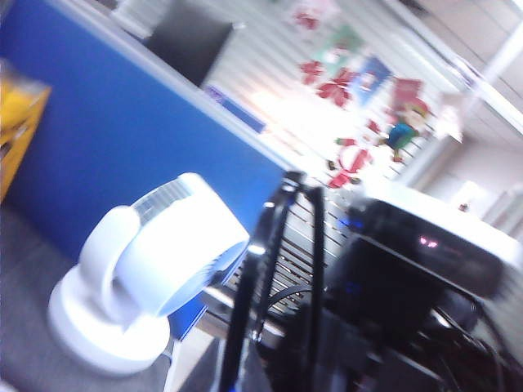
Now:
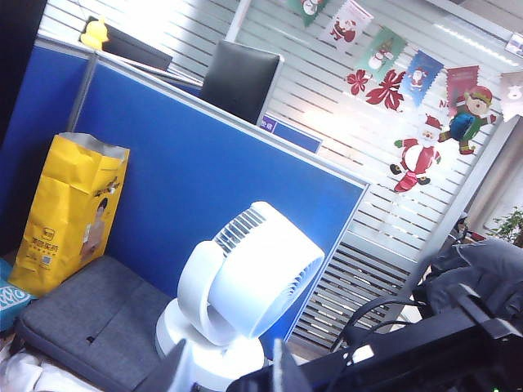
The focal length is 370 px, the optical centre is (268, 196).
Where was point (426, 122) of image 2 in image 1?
[366, 125]
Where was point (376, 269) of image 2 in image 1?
[297, 257]
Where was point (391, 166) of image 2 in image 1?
[328, 161]
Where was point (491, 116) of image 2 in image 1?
[425, 131]
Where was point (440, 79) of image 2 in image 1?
[386, 86]
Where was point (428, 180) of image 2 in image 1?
[359, 180]
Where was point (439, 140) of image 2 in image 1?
[375, 144]
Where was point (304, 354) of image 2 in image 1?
[217, 334]
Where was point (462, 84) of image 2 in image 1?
[405, 95]
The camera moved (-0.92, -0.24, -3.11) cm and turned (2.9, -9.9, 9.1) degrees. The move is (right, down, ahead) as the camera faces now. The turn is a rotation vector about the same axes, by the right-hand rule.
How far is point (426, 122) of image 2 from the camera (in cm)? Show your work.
Same point in image 1: (366, 125)
Lens distortion: small
With the camera's turn undone = (366, 125) rotated by (-2.9, 9.9, -9.1) degrees = (425, 120)
Disparity in y = 120 - 122 = -2 px, too small to triangulate
Depth ≈ 169.2 cm
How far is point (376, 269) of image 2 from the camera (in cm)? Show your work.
Same point in image 1: (297, 257)
Lens distortion: small
With the camera's turn undone = (297, 257) rotated by (-2.9, 9.9, -9.1) degrees = (375, 268)
Disparity in x = 375 - 376 = -1 px, too small to triangulate
Depth ≈ 184.0 cm
